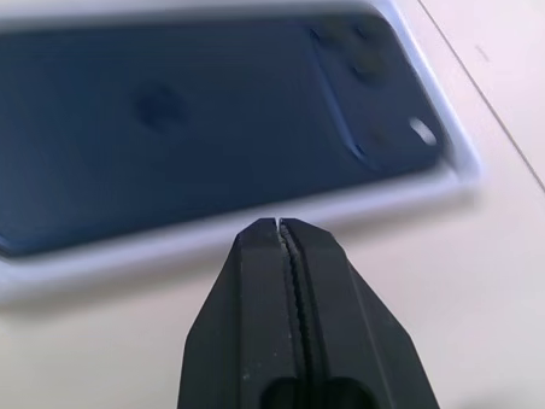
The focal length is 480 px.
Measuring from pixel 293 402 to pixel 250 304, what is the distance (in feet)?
0.045

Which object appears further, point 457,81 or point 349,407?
point 457,81

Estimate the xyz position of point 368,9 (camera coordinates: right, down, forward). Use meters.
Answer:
(0.045, -0.092, 0.225)

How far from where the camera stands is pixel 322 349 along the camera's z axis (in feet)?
0.199

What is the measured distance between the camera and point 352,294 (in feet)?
0.227

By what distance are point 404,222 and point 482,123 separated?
78mm

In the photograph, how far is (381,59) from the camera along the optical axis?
0.210 m

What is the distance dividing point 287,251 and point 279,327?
0.019 meters

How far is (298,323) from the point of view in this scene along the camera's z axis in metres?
0.067

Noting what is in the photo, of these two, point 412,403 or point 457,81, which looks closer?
point 412,403

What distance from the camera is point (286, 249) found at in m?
0.081

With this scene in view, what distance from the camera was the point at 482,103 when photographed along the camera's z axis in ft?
0.763

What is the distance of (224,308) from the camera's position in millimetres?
67

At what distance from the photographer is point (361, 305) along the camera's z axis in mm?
68

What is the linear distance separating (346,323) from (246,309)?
0.044 ft

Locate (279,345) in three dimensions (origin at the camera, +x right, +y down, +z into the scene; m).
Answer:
(0.001, 0.018, 0.060)

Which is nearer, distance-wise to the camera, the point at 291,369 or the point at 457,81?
the point at 291,369

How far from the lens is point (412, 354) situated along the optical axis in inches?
2.54

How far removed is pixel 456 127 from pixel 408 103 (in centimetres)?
2.5

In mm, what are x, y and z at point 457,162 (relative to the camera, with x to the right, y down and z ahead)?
(77, -18, 205)

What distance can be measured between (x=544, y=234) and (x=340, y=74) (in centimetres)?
11.2
